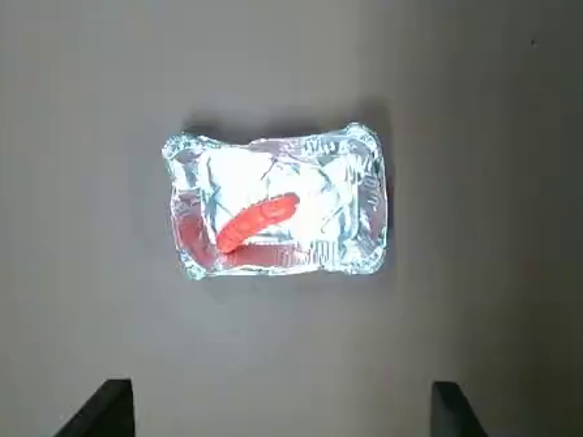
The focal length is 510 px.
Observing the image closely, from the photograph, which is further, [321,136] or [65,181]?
[65,181]

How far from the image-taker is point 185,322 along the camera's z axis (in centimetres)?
60.3

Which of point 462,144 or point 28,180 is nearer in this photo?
point 462,144

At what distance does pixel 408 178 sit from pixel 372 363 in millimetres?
224

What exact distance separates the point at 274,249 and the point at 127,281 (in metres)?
0.180

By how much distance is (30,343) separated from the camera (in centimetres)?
62.0

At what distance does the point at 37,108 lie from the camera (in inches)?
22.31

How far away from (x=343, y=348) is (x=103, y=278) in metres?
0.294

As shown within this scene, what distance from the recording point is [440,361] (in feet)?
1.937

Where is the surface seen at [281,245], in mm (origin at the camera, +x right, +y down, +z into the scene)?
(-11, 31, 568)

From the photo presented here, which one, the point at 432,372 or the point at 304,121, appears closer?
the point at 304,121

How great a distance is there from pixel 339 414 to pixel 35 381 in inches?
14.79

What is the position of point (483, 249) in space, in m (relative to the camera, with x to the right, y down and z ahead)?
(0.217, 0.036, 0.564)

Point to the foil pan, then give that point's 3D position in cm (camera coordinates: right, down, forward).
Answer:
(331, 201), at (4.5, -1.8, 55.7)

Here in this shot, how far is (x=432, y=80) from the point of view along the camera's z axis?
53.5 cm

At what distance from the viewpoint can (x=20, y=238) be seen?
596 mm

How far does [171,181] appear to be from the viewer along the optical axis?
572 mm

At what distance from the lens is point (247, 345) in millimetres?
604
